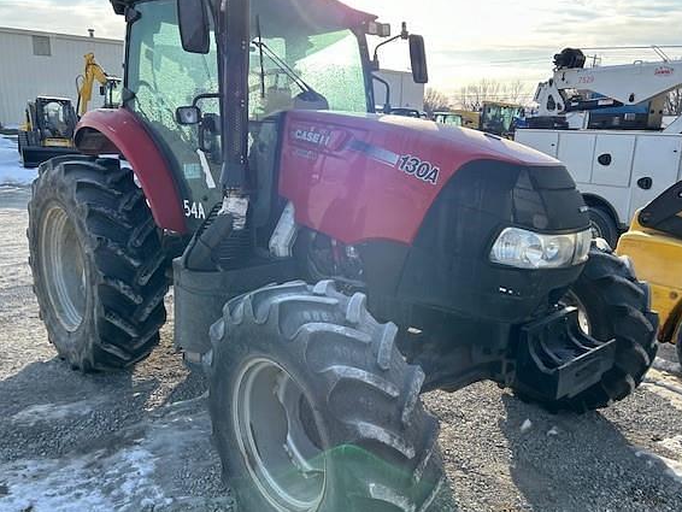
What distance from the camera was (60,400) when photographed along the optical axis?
3.66 meters

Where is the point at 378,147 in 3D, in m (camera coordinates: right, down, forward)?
(0.16, -0.46, 2.66)

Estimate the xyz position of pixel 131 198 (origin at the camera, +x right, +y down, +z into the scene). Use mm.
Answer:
(-1264, -349, 3821)

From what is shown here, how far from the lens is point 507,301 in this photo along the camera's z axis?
2.54 metres

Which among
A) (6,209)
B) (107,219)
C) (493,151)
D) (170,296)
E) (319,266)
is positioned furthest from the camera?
(6,209)

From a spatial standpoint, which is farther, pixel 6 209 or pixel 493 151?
pixel 6 209

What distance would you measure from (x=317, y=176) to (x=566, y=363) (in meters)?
1.39

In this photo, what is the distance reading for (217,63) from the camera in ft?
10.2

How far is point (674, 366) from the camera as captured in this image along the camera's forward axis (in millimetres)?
4590

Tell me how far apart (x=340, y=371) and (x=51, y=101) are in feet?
54.9

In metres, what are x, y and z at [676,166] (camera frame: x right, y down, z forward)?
(4.17, -1.11, 7.80)

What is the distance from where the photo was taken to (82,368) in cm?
390

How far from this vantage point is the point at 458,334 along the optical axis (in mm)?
2799

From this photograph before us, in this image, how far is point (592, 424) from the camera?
3.55m

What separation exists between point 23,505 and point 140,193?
6.21ft

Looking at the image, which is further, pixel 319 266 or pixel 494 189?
pixel 319 266

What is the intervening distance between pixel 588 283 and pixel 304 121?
1744 mm

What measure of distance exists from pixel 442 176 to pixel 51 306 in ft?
10.2

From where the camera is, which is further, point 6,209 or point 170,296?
point 6,209

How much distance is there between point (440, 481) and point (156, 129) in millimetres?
2752

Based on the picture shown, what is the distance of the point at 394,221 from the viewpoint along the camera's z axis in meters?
2.60

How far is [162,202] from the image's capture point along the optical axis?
3693mm

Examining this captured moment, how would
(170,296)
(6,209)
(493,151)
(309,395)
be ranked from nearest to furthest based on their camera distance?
(309,395) < (493,151) < (170,296) < (6,209)
